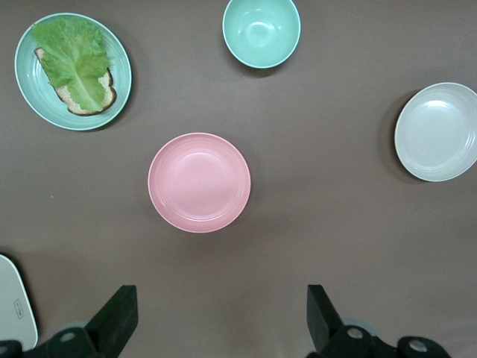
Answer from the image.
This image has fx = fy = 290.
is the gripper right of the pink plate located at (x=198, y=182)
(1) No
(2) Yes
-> 2
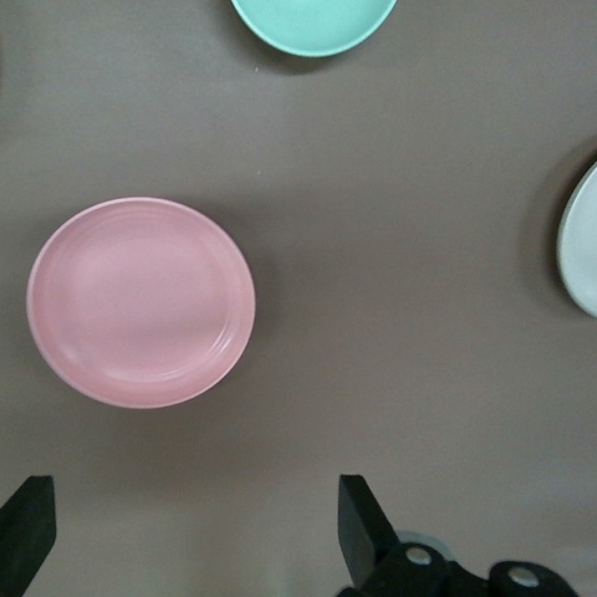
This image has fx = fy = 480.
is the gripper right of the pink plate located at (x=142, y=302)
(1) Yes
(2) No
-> 1
